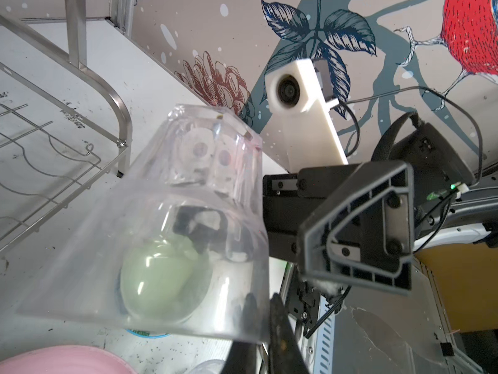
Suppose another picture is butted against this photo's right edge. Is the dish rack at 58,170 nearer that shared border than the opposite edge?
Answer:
No.
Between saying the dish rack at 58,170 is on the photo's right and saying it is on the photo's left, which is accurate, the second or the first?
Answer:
The second.
